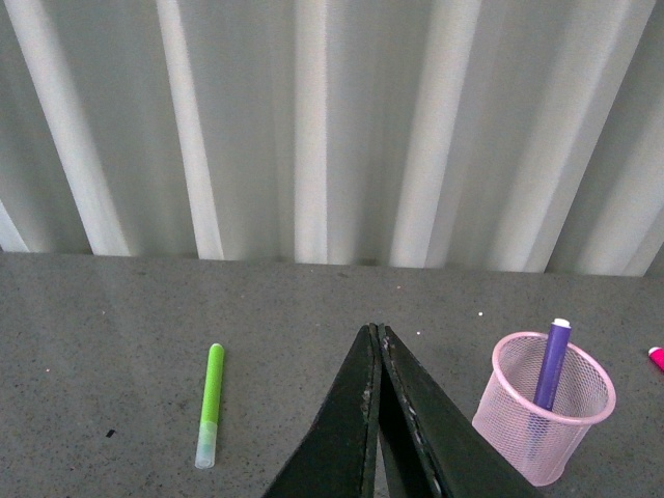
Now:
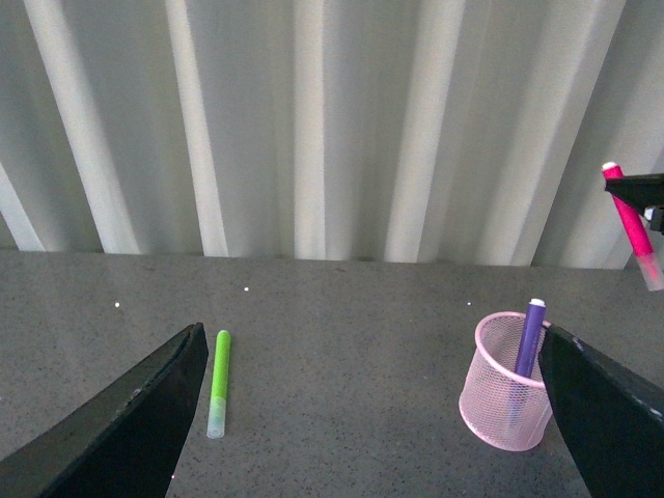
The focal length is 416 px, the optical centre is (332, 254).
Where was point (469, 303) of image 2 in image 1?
[480, 313]
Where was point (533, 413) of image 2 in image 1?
[554, 447]
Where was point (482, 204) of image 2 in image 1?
[495, 206]
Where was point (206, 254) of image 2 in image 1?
[201, 257]
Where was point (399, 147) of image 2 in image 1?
[408, 145]
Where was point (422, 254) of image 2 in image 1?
[430, 259]
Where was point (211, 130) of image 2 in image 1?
[204, 125]
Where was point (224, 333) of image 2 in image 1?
[217, 346]
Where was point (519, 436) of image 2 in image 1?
[539, 470]
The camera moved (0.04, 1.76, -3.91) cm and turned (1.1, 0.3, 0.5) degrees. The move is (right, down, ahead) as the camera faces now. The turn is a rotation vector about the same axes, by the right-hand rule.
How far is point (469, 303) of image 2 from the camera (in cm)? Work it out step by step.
In image 1: (480, 313)
Lens distortion: small
Without the rotation = (480, 313) rotated by (-1.1, -0.3, -0.5) degrees = (479, 320)
Parallax in y = 320 - 303 = 17 px
Pixels from centre = 320 - 254 = 66 px
Depth = (focal length * move down - pixels from centre * move ahead) / parallax = (416 * 1.76 - 66 * (-3.91)) / 17 = (732.16 - (-258.06)) / 17 = 990.22 / 17 = 58.2 cm
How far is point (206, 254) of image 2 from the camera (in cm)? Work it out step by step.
In image 1: (201, 257)
Lens distortion: small
Without the rotation = (201, 257) rotated by (-1.1, -0.3, -0.5) degrees = (199, 266)
Parallax in y = 266 - 254 = 12 px
Pixels from centre = 266 - 254 = 12 px
Depth = (focal length * move down - pixels from centre * move ahead) / parallax = (416 * 1.76 - 12 * (-3.91)) / 12 = (732.16 - (-46.92)) / 12 = 779.08 / 12 = 64.9 cm
